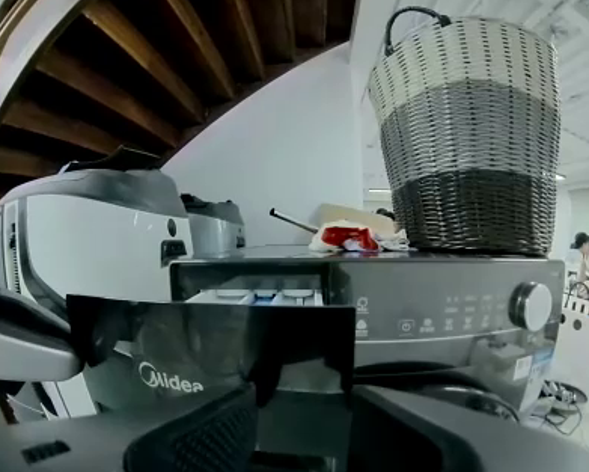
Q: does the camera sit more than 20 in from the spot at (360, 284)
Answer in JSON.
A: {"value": false}
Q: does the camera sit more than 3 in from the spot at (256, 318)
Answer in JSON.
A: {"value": true}
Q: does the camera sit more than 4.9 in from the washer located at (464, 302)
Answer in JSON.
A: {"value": true}
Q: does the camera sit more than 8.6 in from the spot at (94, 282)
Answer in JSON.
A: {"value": true}
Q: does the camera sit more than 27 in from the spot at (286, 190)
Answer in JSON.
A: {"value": true}
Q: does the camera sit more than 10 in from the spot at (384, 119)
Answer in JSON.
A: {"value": true}
